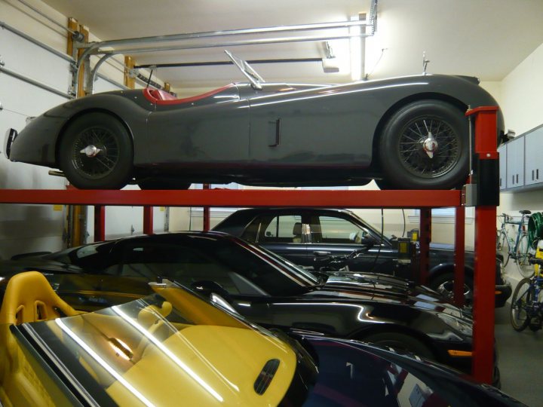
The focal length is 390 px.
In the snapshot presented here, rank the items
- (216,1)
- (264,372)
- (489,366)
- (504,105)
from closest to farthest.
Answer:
(264,372), (489,366), (216,1), (504,105)

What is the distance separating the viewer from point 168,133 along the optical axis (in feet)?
9.85

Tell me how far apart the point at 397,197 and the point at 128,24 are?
587 centimetres

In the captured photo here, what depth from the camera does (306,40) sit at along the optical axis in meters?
6.06

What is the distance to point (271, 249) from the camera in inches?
201

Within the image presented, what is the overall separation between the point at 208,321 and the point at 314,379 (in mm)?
516

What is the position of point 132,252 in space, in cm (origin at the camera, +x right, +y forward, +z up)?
(-113, 316, -40)

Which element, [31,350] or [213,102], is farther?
[213,102]

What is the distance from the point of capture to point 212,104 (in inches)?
119

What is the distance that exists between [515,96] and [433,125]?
672 centimetres

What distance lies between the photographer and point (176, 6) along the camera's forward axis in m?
5.75

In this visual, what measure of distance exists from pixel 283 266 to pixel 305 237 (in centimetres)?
198

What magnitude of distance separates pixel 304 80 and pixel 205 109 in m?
6.59

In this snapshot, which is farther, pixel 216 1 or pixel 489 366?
pixel 216 1

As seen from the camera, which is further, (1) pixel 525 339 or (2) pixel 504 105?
(2) pixel 504 105

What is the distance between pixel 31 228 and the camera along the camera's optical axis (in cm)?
533

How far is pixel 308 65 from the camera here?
8.10 m

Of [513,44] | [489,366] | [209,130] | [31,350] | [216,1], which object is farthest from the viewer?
[513,44]

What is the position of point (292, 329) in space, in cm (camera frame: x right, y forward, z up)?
(14, 254, -83)

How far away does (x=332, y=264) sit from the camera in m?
4.95

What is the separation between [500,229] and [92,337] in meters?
8.53

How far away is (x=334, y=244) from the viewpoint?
5082 millimetres

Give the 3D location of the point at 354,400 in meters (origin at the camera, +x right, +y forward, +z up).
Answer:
(0.30, 1.41, -0.72)
